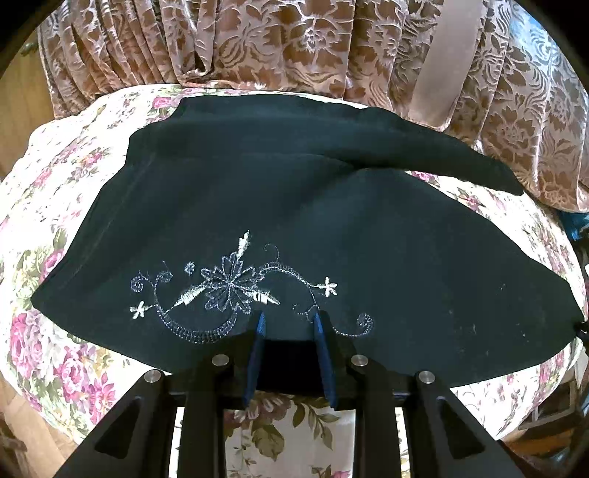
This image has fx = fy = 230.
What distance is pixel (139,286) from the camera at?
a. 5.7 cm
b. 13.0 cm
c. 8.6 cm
b.

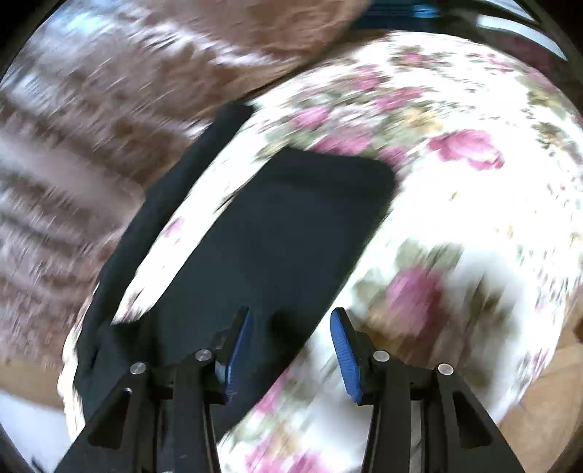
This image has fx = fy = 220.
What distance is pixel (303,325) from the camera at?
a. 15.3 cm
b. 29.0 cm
a.

